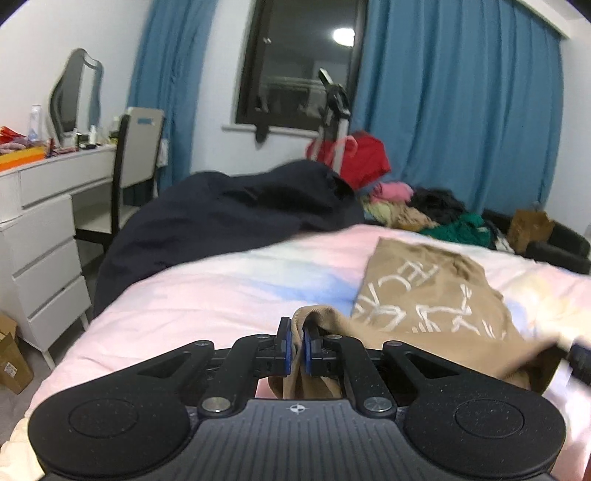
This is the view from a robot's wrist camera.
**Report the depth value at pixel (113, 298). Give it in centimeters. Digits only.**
35.4

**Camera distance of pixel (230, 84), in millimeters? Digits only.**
1437

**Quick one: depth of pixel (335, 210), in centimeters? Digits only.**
52.0

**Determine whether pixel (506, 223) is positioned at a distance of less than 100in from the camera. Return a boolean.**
true

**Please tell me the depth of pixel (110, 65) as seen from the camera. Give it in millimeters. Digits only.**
1042

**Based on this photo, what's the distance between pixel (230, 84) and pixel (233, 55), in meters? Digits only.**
0.208

